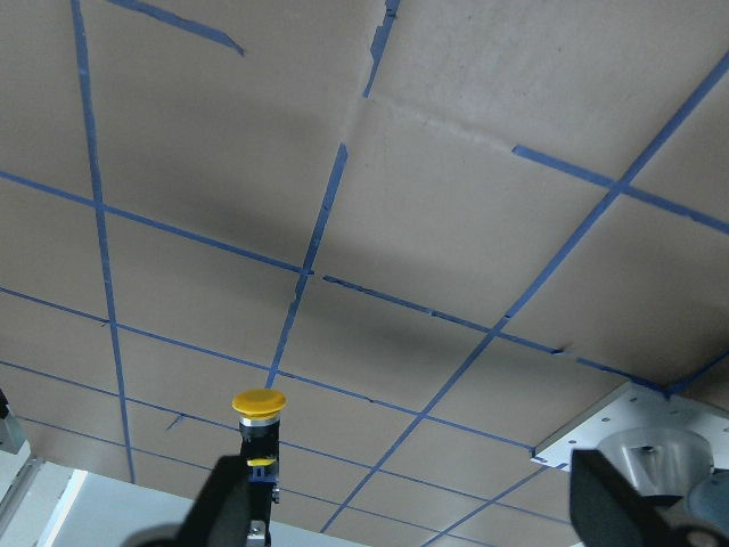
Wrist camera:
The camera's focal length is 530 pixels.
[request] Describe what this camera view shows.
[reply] The view looks over a pale surface marked with a grid of blue lines, some of them broken. Near the bottom there is an upright object with a round yellow top and a black body, and dark gripper fingers reach in from the lower edge. A white plate with a shiny rounded part sits at the lower right.
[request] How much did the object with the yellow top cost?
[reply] Can't tell from the photo.
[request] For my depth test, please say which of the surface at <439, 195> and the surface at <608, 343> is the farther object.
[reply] The surface at <608, 343>
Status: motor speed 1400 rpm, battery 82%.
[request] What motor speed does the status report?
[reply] The status reports a motor speed of 1400 rpm.
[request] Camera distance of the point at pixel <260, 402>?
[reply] Approximately 0.481 m
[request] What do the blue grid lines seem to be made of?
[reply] Blue tape, it seems.
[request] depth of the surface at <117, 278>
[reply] Approximately 0.688 m
